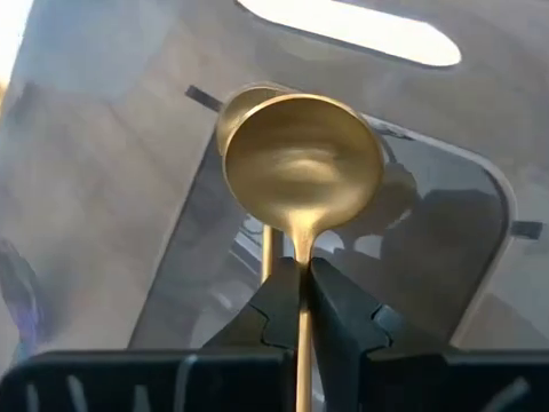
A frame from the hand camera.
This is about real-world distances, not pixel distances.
distance from the spot at (228, 94) to the spot at (548, 322) is roughly 14.6 cm
The scene depth at the spot at (271, 157) is 10.4 cm.
From the viewpoint of this photo, the spot at (548, 322) is 11.6 cm away.
The spot at (228, 94) and the spot at (353, 184) differ in depth, and the closer of them is the spot at (353, 184).
In this image, the depth of the spot at (216, 115) is roughly 16.7 cm.
